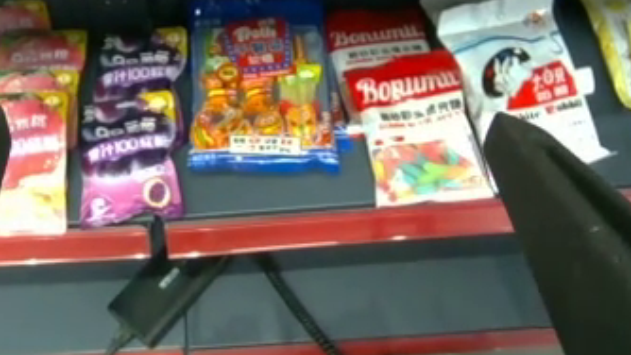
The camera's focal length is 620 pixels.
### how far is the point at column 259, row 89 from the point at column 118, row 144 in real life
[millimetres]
About 170 mm, straight-line.

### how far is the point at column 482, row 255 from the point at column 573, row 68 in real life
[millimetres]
About 389 mm, straight-line.

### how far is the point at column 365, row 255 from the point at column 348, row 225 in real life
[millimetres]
About 394 mm, straight-line.

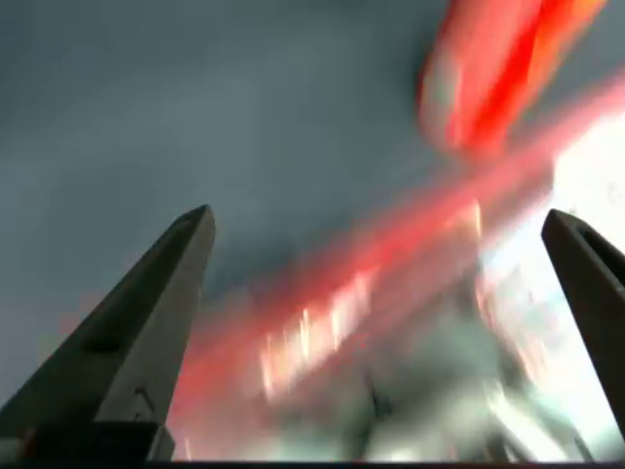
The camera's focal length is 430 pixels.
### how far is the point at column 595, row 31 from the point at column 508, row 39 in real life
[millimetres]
About 165 mm, straight-line.

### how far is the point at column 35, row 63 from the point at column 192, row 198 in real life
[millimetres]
About 126 mm, straight-line.

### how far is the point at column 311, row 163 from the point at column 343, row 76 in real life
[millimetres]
About 68 mm, straight-line.

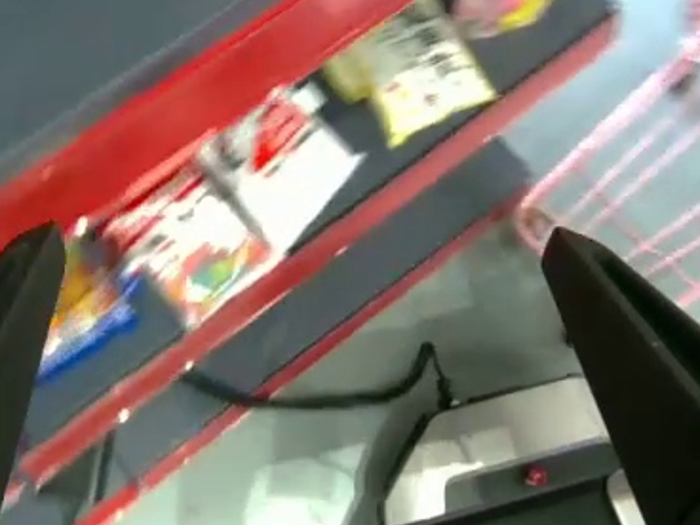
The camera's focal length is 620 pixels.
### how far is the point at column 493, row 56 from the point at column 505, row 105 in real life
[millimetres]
About 59 mm, straight-line.

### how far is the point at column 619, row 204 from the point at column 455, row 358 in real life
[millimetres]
About 424 mm, straight-line.

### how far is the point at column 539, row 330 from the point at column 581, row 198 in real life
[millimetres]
About 257 mm, straight-line.

